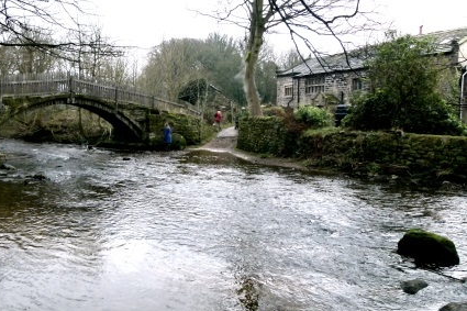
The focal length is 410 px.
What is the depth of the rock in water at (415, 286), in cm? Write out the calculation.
Endpoints: (401, 289), (428, 284)
True size ≈ 28.4 cm
Size in the image = √((428 − 401)² + (289 − 284)²) = 27 px
Distance from the camera = focal length × true size ÷ size in the image = 410 × 28.4 ÷ 27 = 431.3 cm
